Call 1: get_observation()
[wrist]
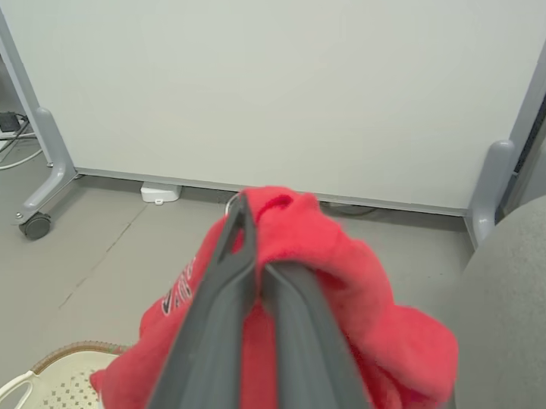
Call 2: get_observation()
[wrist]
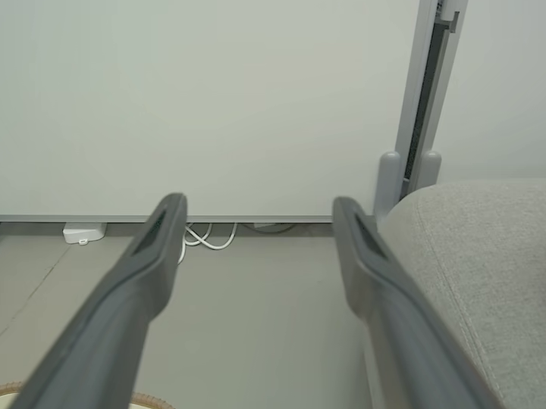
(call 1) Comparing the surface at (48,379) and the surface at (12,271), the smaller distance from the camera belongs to the surface at (48,379).
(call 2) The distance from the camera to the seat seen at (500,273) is 0.320 metres.
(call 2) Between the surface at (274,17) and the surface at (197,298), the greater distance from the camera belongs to the surface at (197,298).
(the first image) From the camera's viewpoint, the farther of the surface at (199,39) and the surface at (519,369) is the surface at (199,39).
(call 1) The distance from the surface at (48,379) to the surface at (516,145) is 0.788 metres.
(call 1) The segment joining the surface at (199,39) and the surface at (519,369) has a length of 0.628 metres.
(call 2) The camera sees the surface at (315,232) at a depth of 0.921 metres.
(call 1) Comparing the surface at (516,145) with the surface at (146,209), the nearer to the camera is the surface at (516,145).
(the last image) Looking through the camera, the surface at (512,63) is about 0.630 metres away.
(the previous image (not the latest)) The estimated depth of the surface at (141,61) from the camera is 0.682 metres.
